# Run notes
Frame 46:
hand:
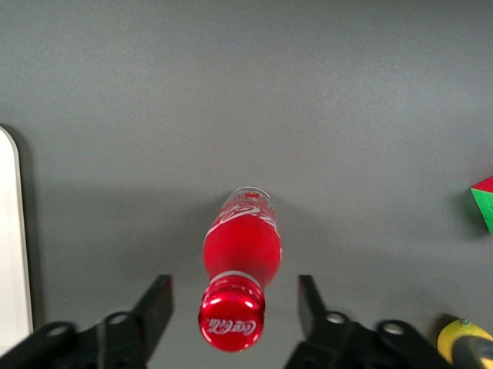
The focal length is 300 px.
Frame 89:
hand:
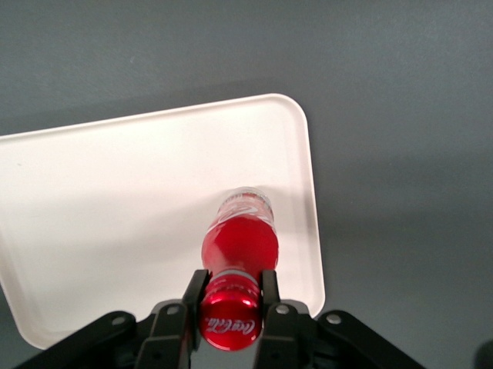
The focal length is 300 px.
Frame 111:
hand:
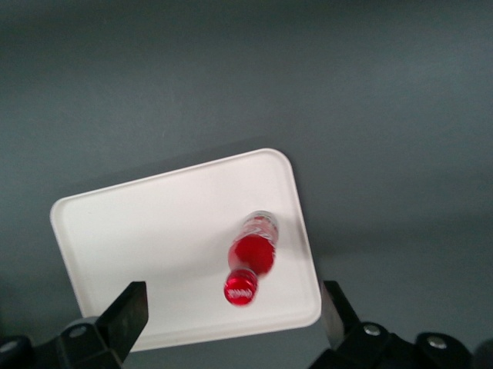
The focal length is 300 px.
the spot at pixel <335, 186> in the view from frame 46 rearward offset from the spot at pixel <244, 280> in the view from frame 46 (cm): 17
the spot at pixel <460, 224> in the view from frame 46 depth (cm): 30
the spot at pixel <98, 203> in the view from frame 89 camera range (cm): 33
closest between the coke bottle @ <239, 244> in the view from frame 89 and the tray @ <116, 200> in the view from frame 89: coke bottle
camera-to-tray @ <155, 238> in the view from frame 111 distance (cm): 44
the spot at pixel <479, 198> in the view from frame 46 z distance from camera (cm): 29
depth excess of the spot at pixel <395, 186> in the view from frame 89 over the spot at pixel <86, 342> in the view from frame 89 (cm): 24
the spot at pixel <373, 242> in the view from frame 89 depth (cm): 34
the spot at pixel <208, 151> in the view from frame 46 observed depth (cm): 29
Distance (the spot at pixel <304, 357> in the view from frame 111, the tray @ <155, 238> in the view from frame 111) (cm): 29
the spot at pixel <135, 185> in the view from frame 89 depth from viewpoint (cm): 33
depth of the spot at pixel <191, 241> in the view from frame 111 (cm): 43
